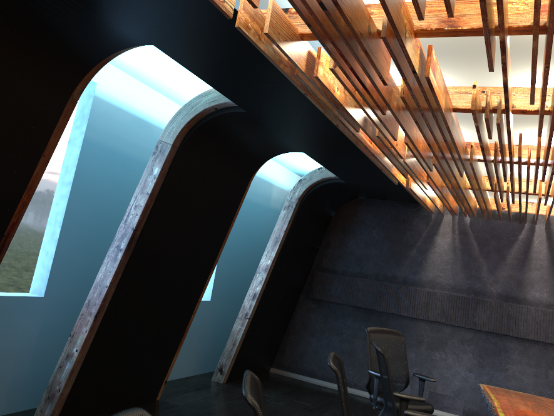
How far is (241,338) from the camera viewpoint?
819 centimetres

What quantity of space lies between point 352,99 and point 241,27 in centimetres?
149

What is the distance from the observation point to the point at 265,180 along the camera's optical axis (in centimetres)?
986

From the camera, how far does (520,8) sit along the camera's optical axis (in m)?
2.75

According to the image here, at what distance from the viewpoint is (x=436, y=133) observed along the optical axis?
4.48 meters

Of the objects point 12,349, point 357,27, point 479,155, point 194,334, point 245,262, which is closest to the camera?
point 357,27

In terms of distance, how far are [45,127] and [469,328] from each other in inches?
273

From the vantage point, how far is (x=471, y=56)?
4.27 meters

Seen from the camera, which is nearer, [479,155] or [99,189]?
[479,155]

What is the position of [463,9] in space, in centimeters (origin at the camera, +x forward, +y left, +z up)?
(286, -101, 106)

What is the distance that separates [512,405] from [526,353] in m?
3.05

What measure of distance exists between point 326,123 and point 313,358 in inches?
215

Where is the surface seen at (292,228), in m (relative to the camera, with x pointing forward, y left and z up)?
(8.28, -0.23, -0.29)

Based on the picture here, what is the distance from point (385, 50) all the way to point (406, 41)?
45 cm

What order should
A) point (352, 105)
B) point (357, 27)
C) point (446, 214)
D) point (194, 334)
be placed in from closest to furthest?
point (357, 27), point (352, 105), point (194, 334), point (446, 214)

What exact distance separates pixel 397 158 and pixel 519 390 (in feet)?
15.3

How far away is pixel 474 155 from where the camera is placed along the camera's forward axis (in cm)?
524

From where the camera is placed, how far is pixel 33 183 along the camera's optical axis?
3955mm

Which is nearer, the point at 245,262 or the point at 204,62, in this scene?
the point at 204,62

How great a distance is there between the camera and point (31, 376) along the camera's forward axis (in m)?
5.55

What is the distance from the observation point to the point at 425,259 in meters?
8.94

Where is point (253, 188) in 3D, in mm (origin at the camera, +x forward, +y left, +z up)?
(9462, 398, 344)

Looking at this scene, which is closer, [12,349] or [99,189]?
[12,349]
